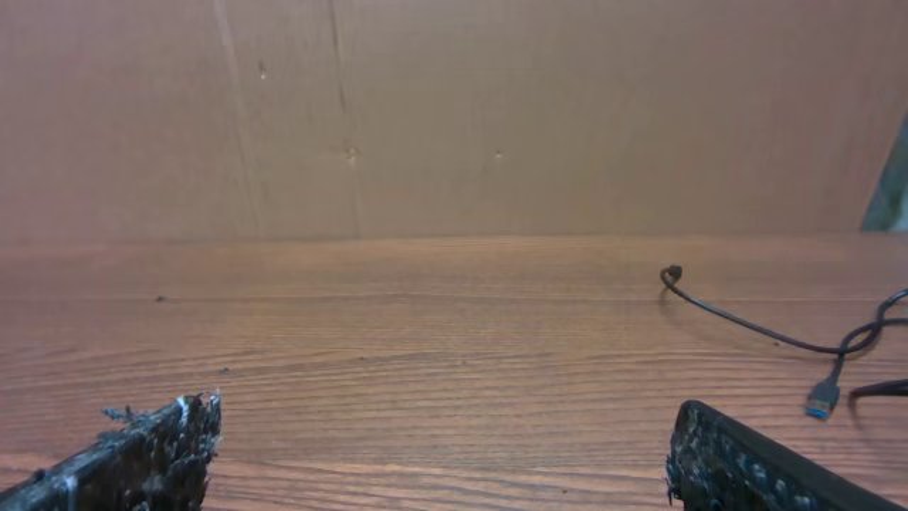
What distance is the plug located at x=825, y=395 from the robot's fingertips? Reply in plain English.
I estimate 370mm.
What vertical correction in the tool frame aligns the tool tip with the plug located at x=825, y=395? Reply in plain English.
Shift 162mm down.
